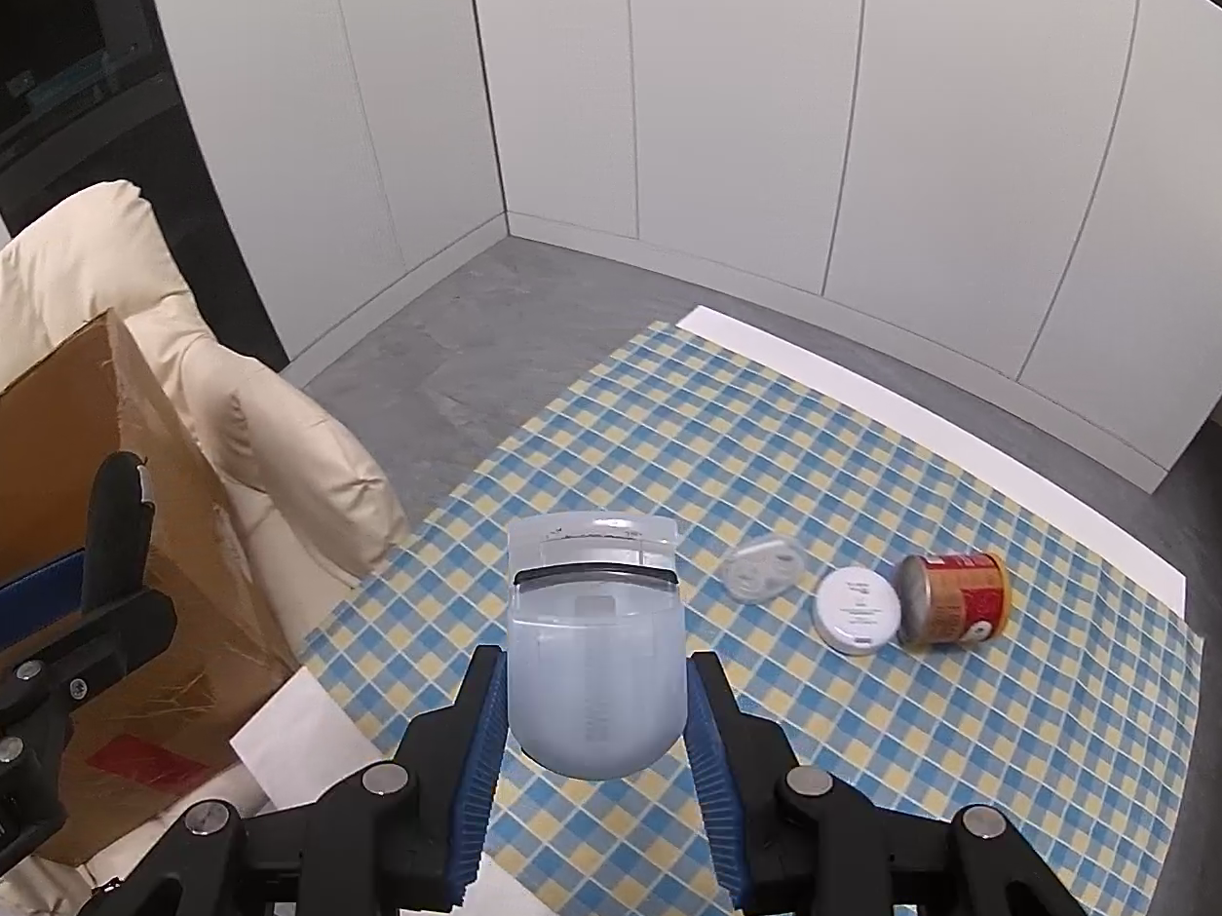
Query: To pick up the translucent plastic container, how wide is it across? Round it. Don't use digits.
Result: Four centimetres
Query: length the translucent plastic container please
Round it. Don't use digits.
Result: Six centimetres
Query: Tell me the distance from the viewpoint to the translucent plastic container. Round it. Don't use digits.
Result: Eleven centimetres
